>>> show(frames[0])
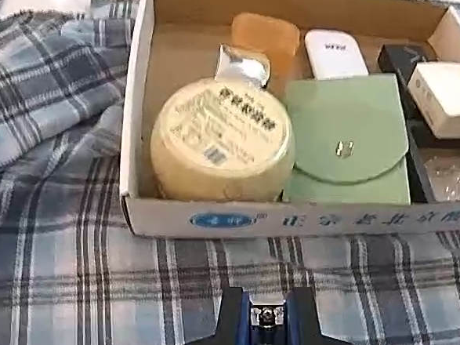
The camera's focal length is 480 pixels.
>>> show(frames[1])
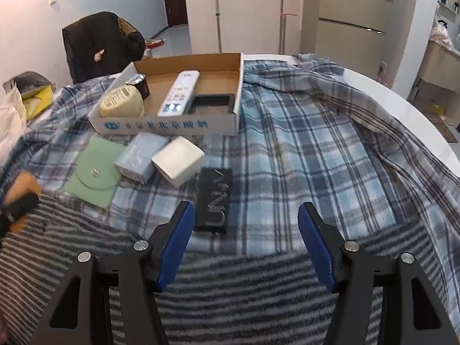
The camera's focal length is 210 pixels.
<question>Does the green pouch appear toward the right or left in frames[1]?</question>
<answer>left</answer>
